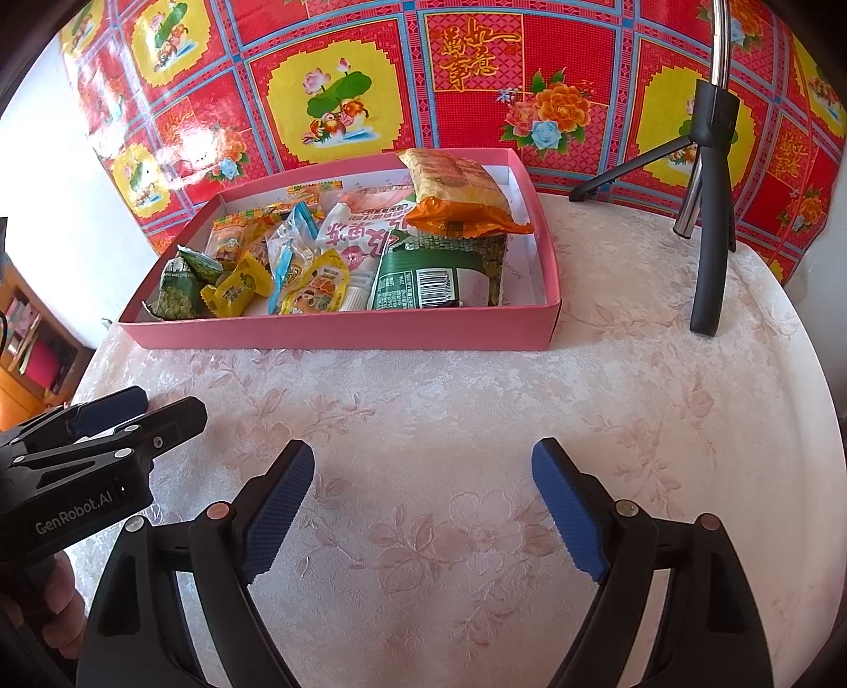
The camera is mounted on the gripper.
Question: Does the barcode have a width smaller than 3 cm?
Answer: Yep.

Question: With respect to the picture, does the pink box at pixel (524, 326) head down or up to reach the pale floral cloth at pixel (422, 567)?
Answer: Down.

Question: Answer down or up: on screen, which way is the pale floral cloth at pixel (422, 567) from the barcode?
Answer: Down.

